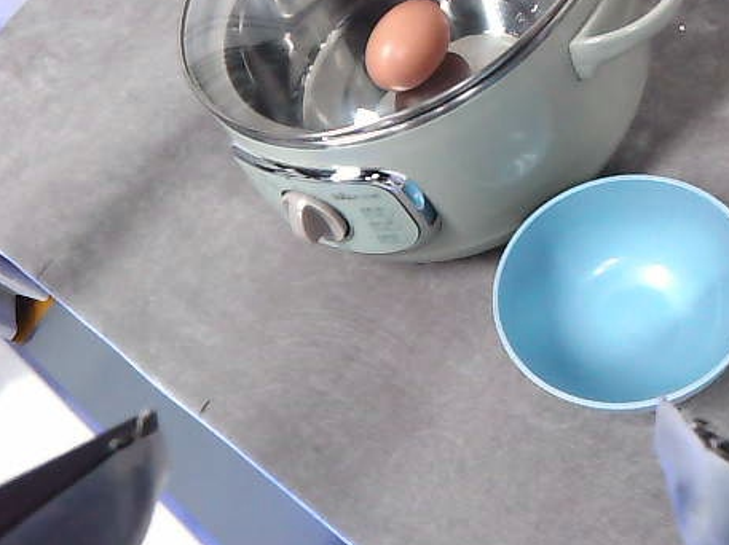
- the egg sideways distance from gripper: Left 0.4 cm
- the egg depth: 42.0 cm
